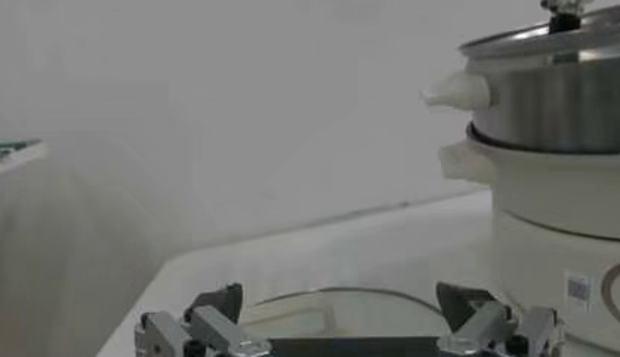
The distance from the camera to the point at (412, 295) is 0.470 m.
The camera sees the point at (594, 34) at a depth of 0.273 m.
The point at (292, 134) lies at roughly 0.700 m from the camera.
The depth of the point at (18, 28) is 0.684 m.
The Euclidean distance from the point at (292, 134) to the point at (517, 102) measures 0.406 m.
